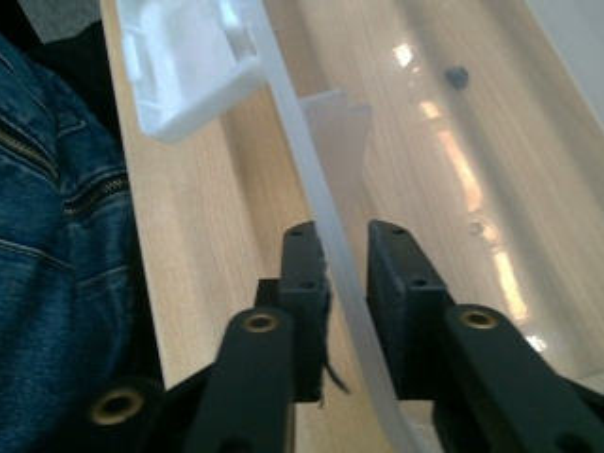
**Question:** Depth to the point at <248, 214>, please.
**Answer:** approx. 7.8 in

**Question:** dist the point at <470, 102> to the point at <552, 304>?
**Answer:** approx. 4.1 in

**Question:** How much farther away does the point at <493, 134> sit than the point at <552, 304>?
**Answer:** approx. 1.1 in

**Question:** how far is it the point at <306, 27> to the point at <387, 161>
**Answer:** approx. 3.7 in

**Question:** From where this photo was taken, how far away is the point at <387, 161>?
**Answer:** approx. 7.9 in

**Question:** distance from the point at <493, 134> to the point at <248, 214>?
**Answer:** approx. 5.0 in

